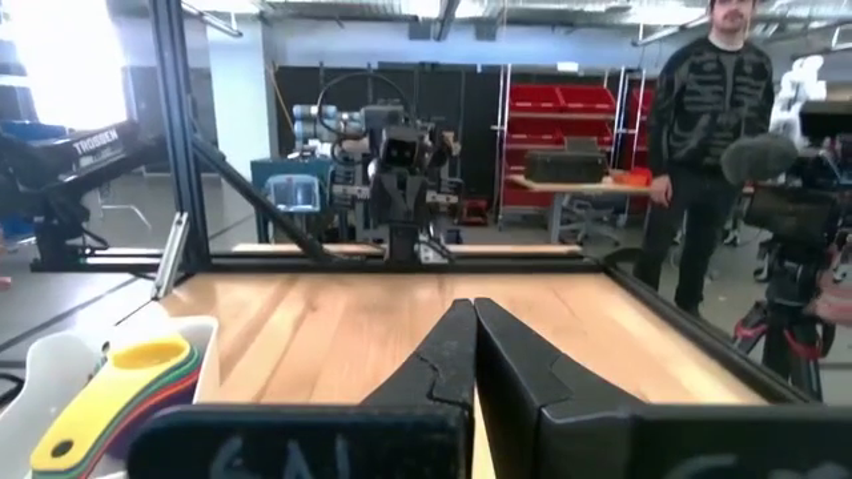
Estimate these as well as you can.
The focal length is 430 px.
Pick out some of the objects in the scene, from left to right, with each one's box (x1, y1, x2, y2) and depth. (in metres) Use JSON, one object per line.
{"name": "wooden desk", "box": [130, 274, 761, 404], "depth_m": 0.521}
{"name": "wooden desk", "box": [233, 243, 582, 255], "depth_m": 0.834}
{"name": "red storage bin", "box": [503, 180, 552, 209], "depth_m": 3.684}
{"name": "red storage bin", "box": [503, 148, 535, 174], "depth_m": 3.620}
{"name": "red storage bin", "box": [506, 120, 563, 149], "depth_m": 3.592}
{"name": "wooden desk", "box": [507, 174, 650, 243], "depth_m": 2.924}
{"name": "red storage bin", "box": [509, 85, 563, 113], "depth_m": 3.545}
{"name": "black case", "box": [525, 138, 607, 184], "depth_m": 2.812}
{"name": "red storage bin", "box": [556, 85, 616, 116], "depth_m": 3.542}
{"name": "red storage bin", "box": [560, 121, 614, 149], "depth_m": 3.577}
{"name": "red storage bin", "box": [624, 129, 647, 152], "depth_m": 3.595}
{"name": "fuzzy gray microphone", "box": [720, 133, 799, 185], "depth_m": 0.927}
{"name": "black camera on tripod", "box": [735, 101, 852, 400], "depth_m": 0.958}

